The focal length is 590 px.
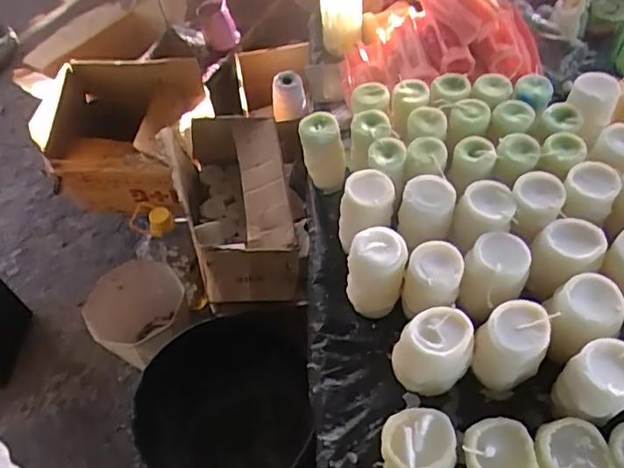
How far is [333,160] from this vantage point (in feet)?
2.703

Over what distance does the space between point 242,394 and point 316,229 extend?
1.856ft

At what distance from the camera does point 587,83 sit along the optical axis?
2.500ft

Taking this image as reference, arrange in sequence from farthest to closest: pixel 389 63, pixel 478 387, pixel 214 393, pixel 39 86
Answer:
pixel 39 86 > pixel 214 393 > pixel 389 63 > pixel 478 387

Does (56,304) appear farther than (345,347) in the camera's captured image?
Yes

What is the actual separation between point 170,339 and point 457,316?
26.89 inches

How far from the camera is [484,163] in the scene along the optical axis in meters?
0.739

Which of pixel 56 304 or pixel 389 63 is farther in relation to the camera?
pixel 56 304

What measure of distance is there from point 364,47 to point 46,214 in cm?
111.1

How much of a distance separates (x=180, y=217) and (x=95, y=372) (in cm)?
41.5

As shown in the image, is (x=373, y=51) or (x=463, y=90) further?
(x=373, y=51)

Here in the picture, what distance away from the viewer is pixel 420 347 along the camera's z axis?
580mm

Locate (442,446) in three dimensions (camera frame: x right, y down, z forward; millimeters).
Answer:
(122, 200, 552)

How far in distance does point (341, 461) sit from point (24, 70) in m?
1.360

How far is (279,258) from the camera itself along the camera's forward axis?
1.073m

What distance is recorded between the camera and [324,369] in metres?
0.676

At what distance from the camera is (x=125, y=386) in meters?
1.350

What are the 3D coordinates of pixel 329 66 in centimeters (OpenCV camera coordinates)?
(3.0, -29.4, 102.6)

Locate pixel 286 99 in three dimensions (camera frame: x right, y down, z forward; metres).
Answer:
(-0.070, -0.364, 1.586)

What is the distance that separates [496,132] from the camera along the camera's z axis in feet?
2.585

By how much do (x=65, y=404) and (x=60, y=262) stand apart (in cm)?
37.9

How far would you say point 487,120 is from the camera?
77.5 cm

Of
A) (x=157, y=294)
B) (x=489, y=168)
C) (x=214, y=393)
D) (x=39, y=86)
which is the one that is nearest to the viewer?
(x=489, y=168)
